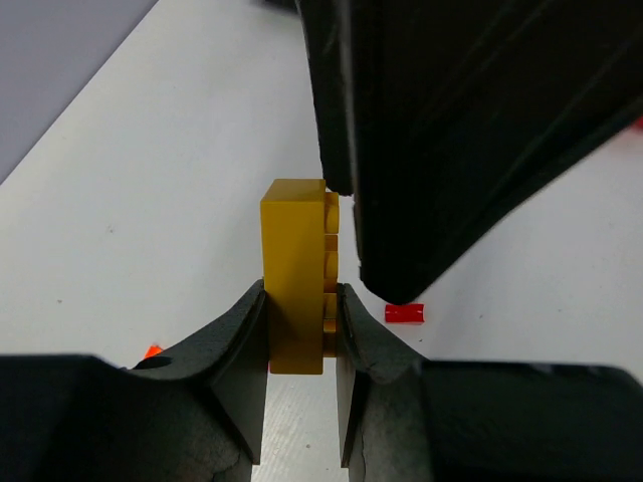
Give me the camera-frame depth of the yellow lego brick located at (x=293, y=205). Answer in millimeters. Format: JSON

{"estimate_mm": 117}

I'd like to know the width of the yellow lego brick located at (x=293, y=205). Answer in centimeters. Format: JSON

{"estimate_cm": 1.9}

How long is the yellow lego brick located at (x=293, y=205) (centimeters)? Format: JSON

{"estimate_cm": 6.7}

